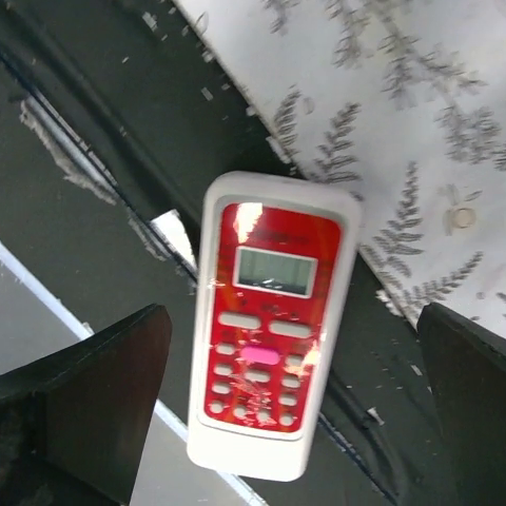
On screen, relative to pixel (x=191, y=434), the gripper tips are higher.
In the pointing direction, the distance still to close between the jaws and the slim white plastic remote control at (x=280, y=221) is 2.6 cm.
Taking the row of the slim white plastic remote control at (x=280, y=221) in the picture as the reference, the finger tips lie below it.
